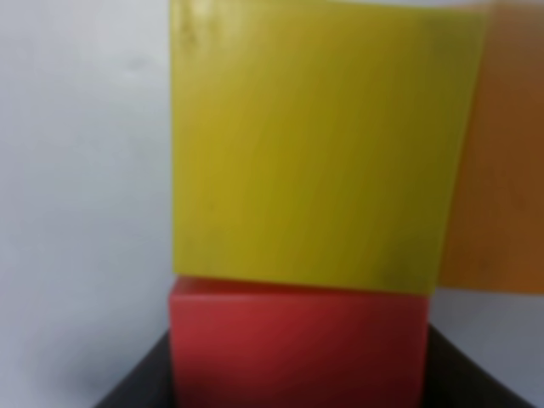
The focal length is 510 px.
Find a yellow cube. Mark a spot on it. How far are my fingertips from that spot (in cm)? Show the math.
Where the fingertips would meet: pixel (290, 338), depth ≈ 12.0 cm
Yellow cube: pixel (319, 144), depth ≈ 7.6 cm
Forward = object depth - fingertip depth = 7.6 - 12.0 = -4.4 cm
Right of the fingertips ≈ 0.3 cm
Down from the fingertips ≈ -4.0 cm
Distance = √(forward² + right² + down²) = √((-4.4)² + 0.3² + (-4.0)²) = 6.0 cm
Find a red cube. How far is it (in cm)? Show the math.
Position in the image: (297, 348)
Edges: (170, 342), (426, 342)
Span in pixels = 426 - 170 = 256 px
Actual span ≈ 4.4 cm
Distance from the camera = focal length · actual span / span in pixels = 510 · 4.4 / 256 = 8.8 cm
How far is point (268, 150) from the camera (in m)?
0.08
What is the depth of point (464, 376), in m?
0.09
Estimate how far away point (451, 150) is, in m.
0.08
